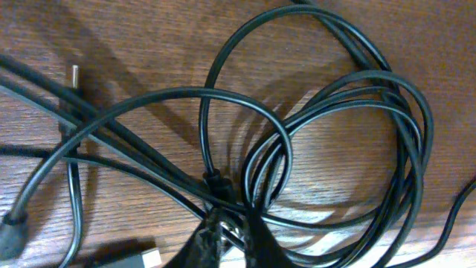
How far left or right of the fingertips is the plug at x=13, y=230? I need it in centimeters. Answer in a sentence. The side-to-side move that centers the gripper on the plug at x=13, y=230 is 8.4 centimeters left.
